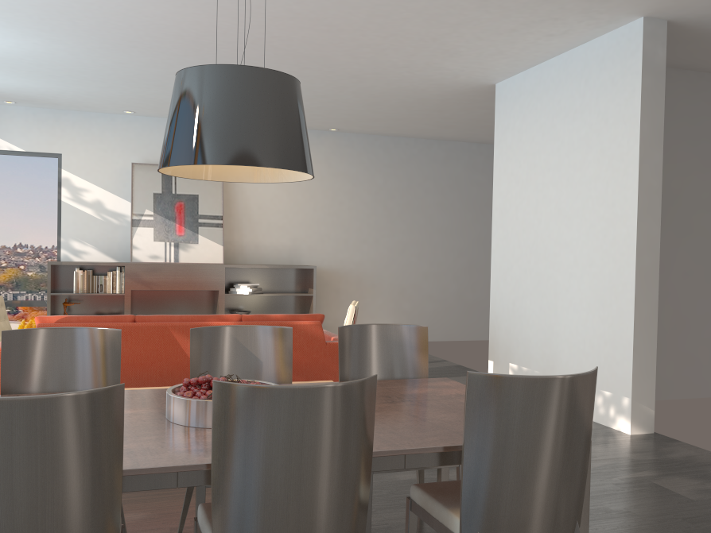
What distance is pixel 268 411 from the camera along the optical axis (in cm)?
186

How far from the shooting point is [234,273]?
992 centimetres

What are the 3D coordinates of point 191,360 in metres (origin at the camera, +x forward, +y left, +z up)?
(3.20, 0.74, -0.42)

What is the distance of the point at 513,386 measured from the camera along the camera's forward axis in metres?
2.09

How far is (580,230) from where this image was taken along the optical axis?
5.92 m

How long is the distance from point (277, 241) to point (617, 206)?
573 cm

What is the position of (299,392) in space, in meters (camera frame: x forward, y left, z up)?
(1.85, 0.15, -0.33)

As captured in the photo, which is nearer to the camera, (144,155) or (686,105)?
(686,105)

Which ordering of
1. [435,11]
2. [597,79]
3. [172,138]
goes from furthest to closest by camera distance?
1. [597,79]
2. [435,11]
3. [172,138]

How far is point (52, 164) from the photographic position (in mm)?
9399

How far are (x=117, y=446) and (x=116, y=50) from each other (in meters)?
5.51

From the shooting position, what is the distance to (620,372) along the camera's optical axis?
541 centimetres

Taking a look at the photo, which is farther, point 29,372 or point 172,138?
point 29,372

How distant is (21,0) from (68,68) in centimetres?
199

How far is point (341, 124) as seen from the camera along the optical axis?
9.86 m

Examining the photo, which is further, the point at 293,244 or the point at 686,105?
the point at 293,244

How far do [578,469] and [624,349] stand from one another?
3.43m

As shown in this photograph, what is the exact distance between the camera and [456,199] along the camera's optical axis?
36.4 ft

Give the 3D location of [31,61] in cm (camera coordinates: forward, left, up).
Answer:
(699, 317, 200)

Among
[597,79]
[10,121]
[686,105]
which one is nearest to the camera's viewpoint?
[597,79]

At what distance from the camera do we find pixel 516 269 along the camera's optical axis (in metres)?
6.91

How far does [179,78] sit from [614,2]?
3.71 meters

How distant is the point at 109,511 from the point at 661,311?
595cm
